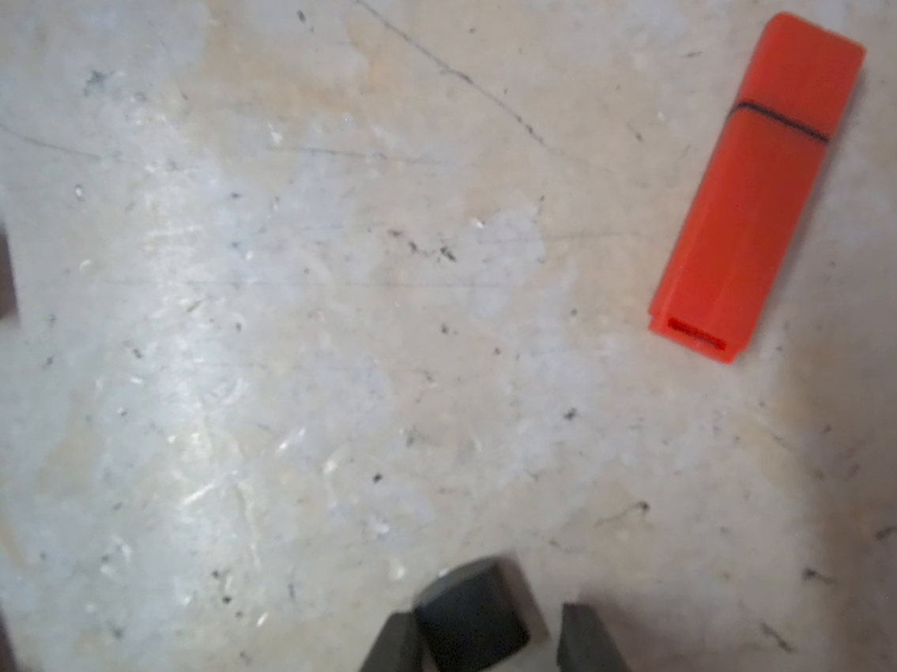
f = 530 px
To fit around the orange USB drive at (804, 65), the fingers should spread 18 mm.
